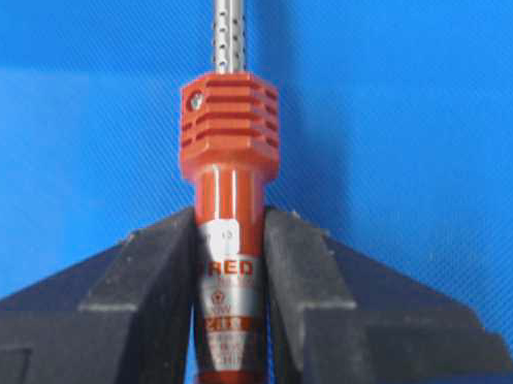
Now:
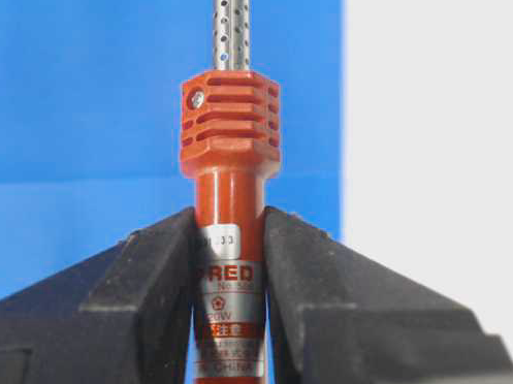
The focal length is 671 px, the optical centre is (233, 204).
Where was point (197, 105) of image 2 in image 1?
moved
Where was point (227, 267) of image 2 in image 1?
moved
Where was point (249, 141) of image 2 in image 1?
moved
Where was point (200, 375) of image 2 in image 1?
moved
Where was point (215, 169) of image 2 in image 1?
moved
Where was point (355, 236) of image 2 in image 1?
out of view
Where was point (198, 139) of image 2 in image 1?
moved
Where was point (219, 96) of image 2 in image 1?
moved
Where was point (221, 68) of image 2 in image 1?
moved
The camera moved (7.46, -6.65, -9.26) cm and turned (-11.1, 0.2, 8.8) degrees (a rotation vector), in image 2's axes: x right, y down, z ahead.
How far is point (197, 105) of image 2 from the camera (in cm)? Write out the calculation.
In image 1: it moved, so can't triangulate
Estimated depth: about 15.8 cm
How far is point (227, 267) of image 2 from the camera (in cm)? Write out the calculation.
In image 1: it moved, so can't triangulate
Estimated depth: about 14.8 cm
